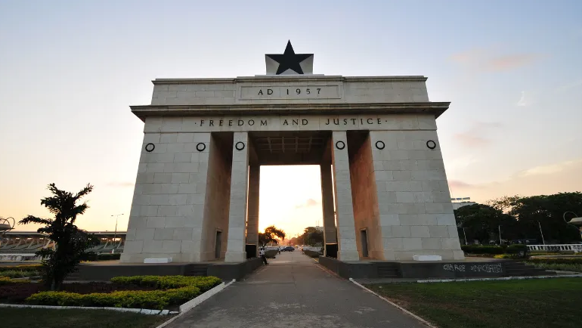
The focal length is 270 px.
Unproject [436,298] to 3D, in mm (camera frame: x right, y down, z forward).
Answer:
(5853, 5388, 11079)

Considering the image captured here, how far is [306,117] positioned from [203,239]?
44.9 ft

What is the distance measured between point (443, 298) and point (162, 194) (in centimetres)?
2062

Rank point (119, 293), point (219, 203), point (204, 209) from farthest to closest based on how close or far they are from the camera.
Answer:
point (219, 203), point (204, 209), point (119, 293)

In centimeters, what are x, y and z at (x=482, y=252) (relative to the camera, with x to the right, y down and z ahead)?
(2338, 1071, 3362)

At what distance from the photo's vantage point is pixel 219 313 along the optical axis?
942 cm

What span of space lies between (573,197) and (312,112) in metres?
77.2

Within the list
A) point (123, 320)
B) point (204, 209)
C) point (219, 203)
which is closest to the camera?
point (123, 320)

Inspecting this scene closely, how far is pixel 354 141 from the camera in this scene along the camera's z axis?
27.9 metres

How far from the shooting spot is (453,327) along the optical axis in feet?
24.2

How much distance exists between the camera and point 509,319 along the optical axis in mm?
8087

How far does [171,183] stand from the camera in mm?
23026

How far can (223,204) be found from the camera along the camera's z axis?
2957 cm

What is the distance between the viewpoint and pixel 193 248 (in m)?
21.5

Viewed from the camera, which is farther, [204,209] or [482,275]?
[204,209]

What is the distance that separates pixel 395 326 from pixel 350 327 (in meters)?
1.29

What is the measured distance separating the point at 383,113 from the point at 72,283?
2479cm

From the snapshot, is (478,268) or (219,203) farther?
(219,203)

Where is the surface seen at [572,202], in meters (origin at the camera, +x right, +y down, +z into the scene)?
(66.16, 9.08, 64.80)

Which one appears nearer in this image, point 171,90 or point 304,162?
point 171,90

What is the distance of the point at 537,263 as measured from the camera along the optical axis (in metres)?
22.5

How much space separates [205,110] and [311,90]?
1002 cm

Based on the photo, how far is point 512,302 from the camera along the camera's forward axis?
10067 mm
